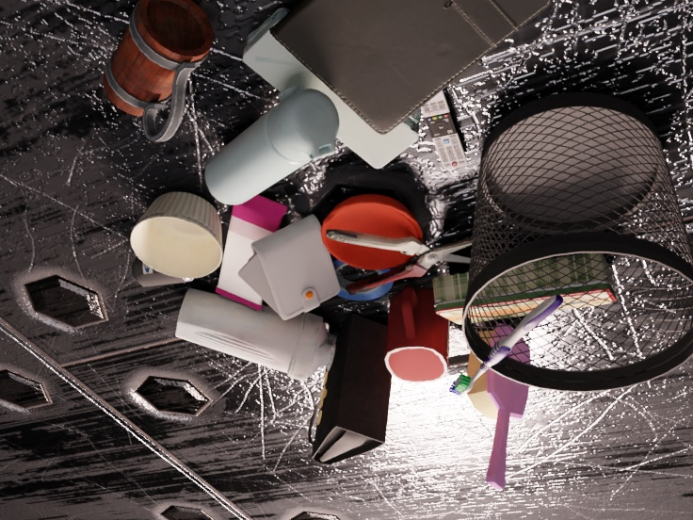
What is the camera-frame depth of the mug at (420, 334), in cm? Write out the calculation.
Edge pixels: (420, 287), (415, 381)
Real span across the line of sight ~ 12.5 cm
Span in pixels = sqrt((420 - 415)**2 + (381 - 287)**2) = 94 px
Focal length ~ 860 px
Depth = focal length * real span / span in pixels = 860 * 12.5 / 94 = 114.4 cm
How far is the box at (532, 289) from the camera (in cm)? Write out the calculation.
Edge pixels: (434, 299), (612, 277)
Real span across the line of sight ~ 21.8 cm
Span in pixels = sqrt((612 - 434)**2 + (299 - 277)**2) = 179 px
Depth = focal length * real span / span in pixels = 860 * 21.8 / 179 = 104.7 cm
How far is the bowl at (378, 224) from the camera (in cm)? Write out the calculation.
Edge pixels: (320, 230), (423, 230)
Real span across the line of sight ~ 12.4 cm
Span in pixels = 423 - 320 = 103 px
Depth = focal length * real span / span in pixels = 860 * 12.4 / 103 = 103.5 cm
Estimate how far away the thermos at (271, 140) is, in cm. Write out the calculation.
Edge pixels: (205, 184), (335, 108)
Real span across the line of sight ~ 15.9 cm
Span in pixels = sqrt((335 - 205)**2 + (184 - 108)**2) = 151 px
Depth = focal length * real span / span in pixels = 860 * 15.9 / 151 = 90.6 cm
